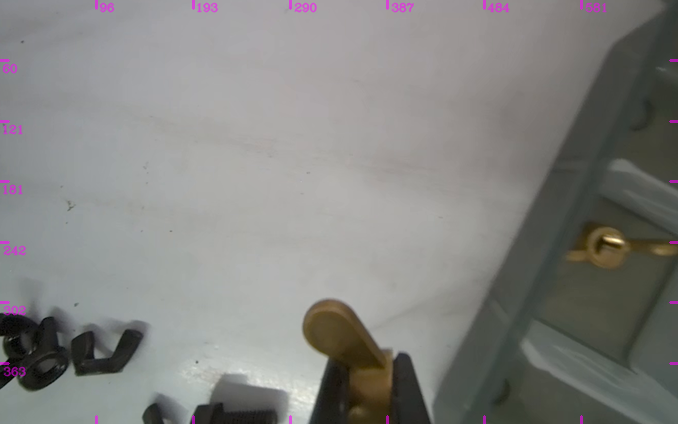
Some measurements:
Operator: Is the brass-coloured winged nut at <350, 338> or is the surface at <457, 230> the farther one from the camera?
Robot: I think the surface at <457, 230>.
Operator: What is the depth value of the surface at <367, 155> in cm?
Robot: Its depth is about 17.2 cm.
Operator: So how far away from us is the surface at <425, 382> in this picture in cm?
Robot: 17.8 cm or so.
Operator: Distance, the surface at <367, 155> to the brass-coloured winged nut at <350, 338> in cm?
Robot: It's about 9.8 cm.
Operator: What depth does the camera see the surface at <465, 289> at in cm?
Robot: Roughly 17.0 cm from the viewpoint.
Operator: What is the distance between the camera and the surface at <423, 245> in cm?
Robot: Its depth is about 17.2 cm.
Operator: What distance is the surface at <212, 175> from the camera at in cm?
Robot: It's 18.8 cm away.
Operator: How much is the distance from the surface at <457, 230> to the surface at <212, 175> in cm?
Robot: I'd say 13.0 cm.
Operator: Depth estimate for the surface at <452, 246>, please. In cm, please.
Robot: I'd say 16.9 cm.
